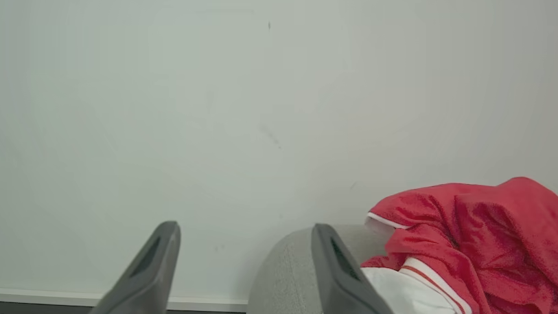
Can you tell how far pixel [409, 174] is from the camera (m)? 0.630 metres.
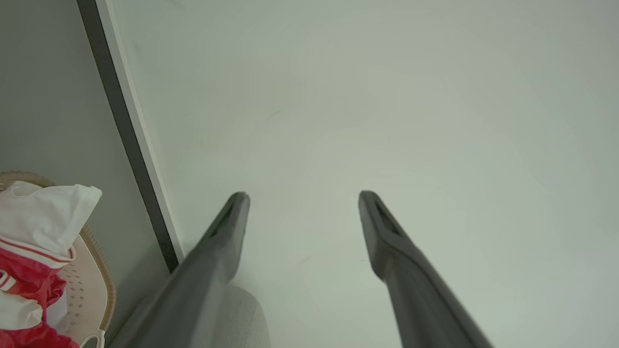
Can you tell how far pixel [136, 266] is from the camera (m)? 0.691 metres.
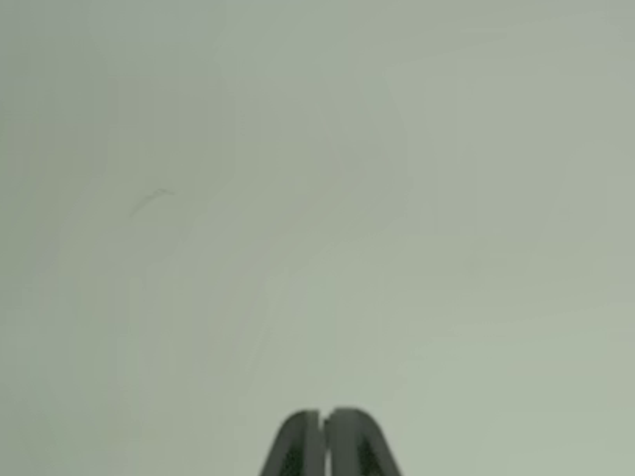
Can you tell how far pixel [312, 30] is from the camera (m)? 0.540 metres.
